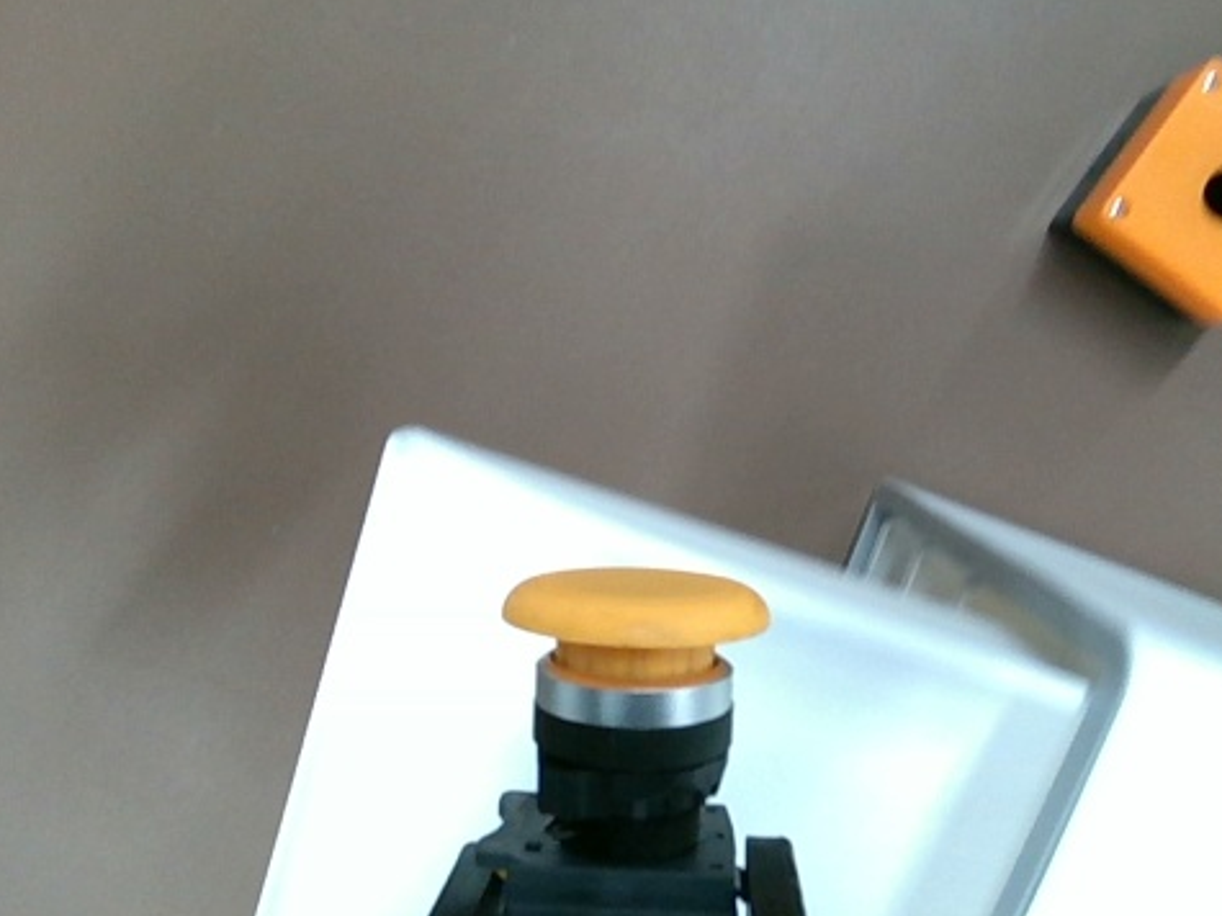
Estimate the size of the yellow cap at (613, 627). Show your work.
Real size ≈ 3.5 cm
Edge pixels: (523, 627), (762, 627)
Size in pixels = 762 − 523 = 239 px
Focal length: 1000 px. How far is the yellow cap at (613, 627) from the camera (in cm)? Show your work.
Depth = focal length × real size ÷ size in pixels = 1000 × 3.5 ÷ 239 = 14.6 cm
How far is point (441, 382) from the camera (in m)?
0.479
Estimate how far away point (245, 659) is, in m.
0.511
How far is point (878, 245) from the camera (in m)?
0.462
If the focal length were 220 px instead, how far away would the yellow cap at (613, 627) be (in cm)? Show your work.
Depth = focal length × real size ÷ size in pixels = 220 × 3.5 ÷ 239 = 3.2 cm
